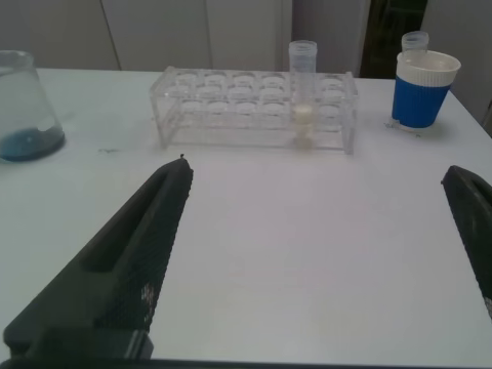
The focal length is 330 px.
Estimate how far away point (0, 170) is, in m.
0.373
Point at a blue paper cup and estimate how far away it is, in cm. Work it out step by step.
Location: (427, 73)
Opposite edges: (422, 127), (430, 51)
Apparent span = √((430 − 422)² + (127 − 51)²) = 76 px
Physical span ≈ 9.8 cm
Depth = focal length × physical span / apparent span = 330 × 9.8 / 76 = 42.6 cm
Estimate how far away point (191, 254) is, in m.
0.289
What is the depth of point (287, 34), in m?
1.053
